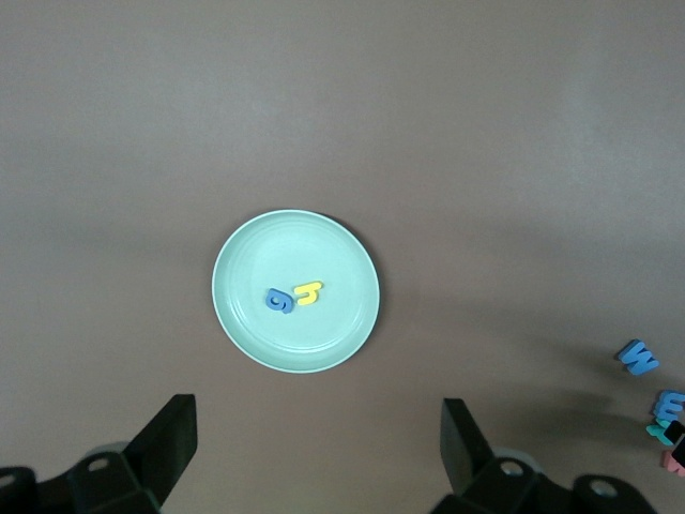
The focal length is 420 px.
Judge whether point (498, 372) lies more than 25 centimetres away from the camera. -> yes
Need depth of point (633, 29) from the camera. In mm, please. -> 420 millimetres from the camera.
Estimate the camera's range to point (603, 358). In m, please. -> I'd say 0.496 metres.
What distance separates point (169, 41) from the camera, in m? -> Looks like 0.462 metres.
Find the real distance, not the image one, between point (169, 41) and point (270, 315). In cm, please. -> I get 33.6 centimetres.
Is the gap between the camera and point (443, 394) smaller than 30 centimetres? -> no
